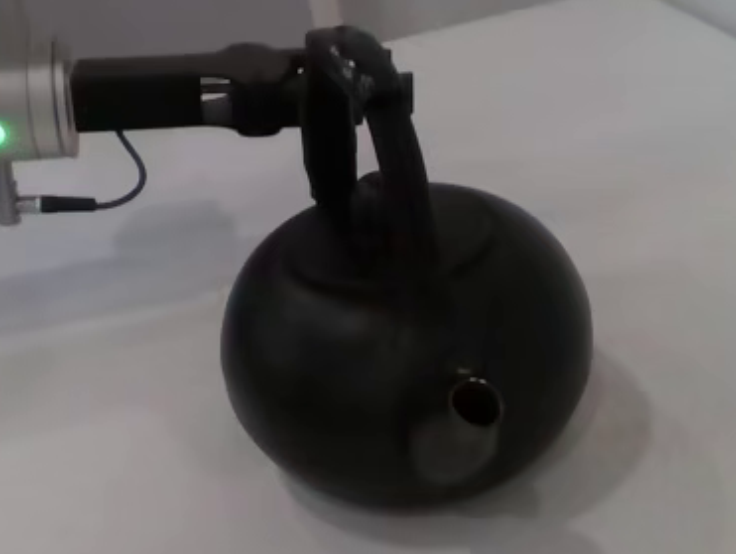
Question: Tell me the distance from the viewpoint to the spot at column 262, row 104. Report lengths in centimetres. Digits only.
Answer: 48.7

Question: Tell me the distance from the viewpoint to the spot at column 733, row 362. Report lengths in centimetres. Digits only.
Answer: 46.1

Question: Tell me the distance from the viewpoint to the spot at column 320, row 134. Report lengths in centimetres. Digits only.
Answer: 41.1

Question: Tell me the distance from the viewpoint to the spot at column 586, row 537. Report lengths in centimetres. Digits only.
Answer: 39.8

Question: Tell me the distance from the viewpoint to the spot at column 64, row 243. Report lengths in centimetres. Digits only.
Answer: 63.2

Question: Tell me the distance from the viewpoint to the spot at column 407, row 292. Report lengths in centimetres. Digits only.
Answer: 37.3

